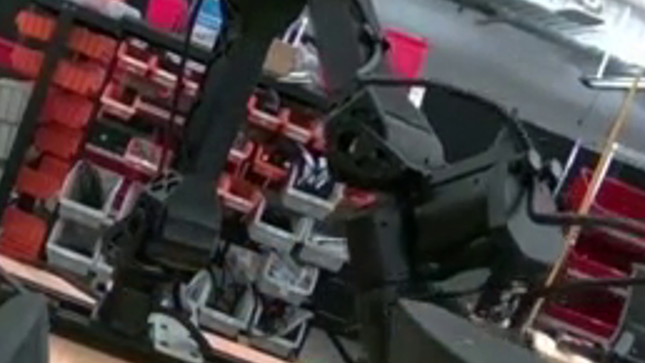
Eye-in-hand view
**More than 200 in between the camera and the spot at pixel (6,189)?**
No.

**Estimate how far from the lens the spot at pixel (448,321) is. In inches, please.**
~4.0 in.

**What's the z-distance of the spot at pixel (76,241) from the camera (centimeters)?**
~250.7 cm.

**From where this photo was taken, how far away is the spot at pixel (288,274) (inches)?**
~94.7 in.

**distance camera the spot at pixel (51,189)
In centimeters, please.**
~259.7 cm.

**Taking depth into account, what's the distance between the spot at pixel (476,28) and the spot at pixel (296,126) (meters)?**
~3.094 m.

